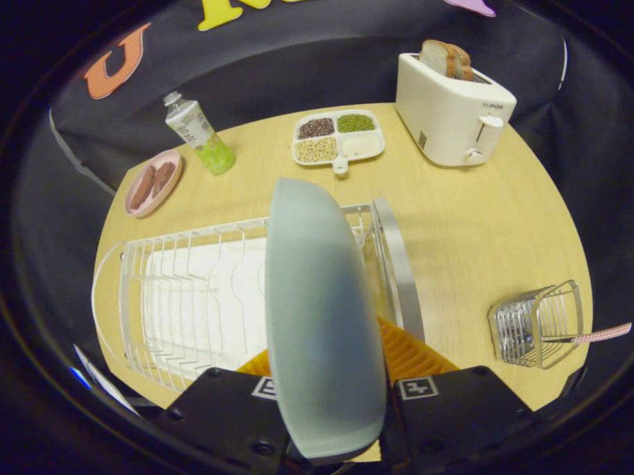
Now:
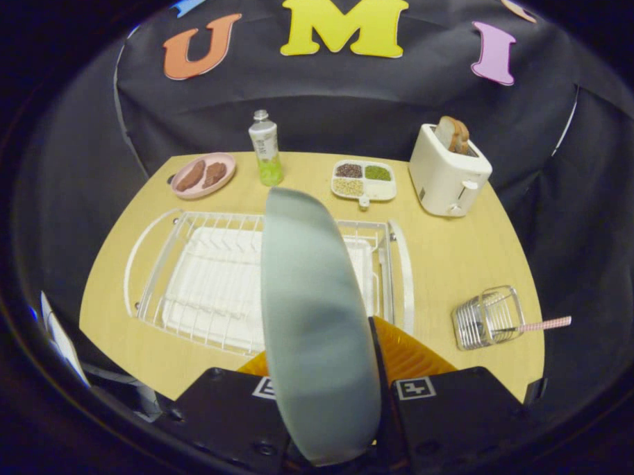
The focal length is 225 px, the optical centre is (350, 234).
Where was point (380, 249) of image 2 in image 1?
[374, 237]
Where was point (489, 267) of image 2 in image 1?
[528, 234]
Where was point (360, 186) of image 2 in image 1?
[333, 145]
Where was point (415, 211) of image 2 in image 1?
[417, 165]
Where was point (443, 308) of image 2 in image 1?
[477, 302]
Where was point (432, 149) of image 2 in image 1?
[424, 79]
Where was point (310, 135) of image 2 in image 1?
[261, 98]
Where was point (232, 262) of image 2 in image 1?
[194, 288]
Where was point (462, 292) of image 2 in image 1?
[500, 276]
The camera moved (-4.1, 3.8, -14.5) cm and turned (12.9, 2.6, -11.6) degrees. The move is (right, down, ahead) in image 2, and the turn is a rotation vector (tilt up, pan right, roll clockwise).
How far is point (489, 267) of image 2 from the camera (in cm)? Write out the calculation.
In image 1: (528, 234)
Lens distortion: too large to triangulate
Estimated depth ≈ 42.7 cm
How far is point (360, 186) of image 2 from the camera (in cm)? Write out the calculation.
In image 1: (333, 145)
Lens distortion: too large to triangulate
Estimated depth ≈ 54.3 cm
